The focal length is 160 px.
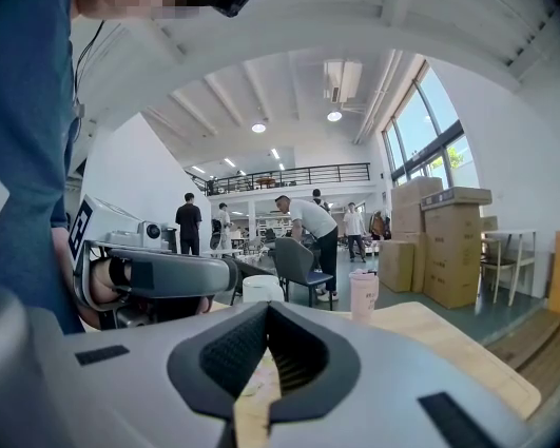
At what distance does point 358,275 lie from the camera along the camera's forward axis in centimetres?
55.8

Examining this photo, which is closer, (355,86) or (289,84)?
(355,86)

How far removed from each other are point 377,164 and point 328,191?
2.249 m

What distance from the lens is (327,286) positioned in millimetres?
1808

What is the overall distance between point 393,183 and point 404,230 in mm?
4029

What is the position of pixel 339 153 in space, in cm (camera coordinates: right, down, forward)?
(264.0, -311.2, 653.6)

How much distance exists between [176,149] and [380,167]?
9.442 m

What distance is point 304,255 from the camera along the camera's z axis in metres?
1.300

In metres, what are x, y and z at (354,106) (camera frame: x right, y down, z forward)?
(2.797, -4.252, 4.794)

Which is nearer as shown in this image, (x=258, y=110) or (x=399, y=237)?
(x=399, y=237)

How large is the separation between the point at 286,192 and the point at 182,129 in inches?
223.29

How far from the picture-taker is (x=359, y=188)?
6.270 metres

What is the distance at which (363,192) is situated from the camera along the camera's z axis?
20.569ft

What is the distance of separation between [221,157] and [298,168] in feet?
12.027

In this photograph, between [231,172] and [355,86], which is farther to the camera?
[231,172]

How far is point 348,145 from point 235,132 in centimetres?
521.8

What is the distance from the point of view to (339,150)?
21.382 feet

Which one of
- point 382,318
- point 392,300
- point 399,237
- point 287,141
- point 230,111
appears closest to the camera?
point 382,318

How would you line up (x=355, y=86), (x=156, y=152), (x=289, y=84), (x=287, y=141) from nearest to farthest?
(x=156, y=152) → (x=355, y=86) → (x=289, y=84) → (x=287, y=141)

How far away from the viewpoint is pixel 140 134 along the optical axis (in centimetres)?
246.4

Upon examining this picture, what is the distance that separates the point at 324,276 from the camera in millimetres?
1523

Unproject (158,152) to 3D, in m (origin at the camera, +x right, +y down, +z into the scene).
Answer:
(-2.933, -1.768, 3.062)

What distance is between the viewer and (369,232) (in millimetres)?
5510
